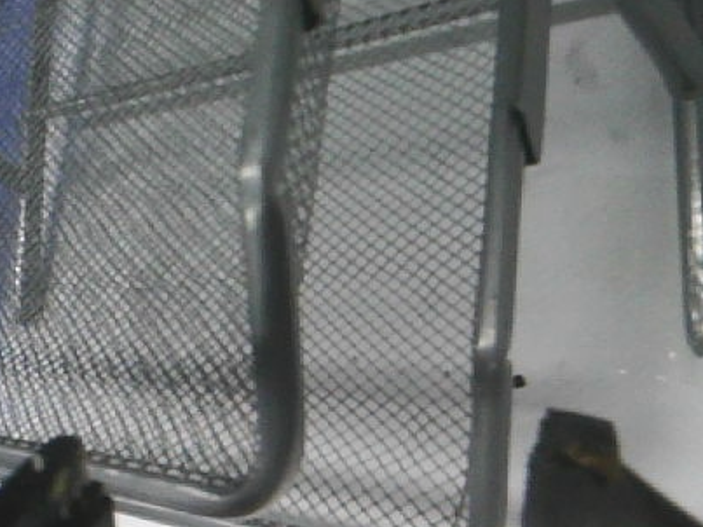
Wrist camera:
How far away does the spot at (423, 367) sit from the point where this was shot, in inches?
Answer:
About 9.4 in.
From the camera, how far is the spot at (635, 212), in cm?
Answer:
About 21.5 cm.
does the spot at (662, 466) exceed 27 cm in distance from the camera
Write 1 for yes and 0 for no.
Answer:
0
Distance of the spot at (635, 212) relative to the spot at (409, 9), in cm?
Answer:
About 9.5 cm.
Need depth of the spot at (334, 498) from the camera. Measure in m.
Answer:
About 0.248 m.
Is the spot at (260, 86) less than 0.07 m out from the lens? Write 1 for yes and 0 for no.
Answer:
0
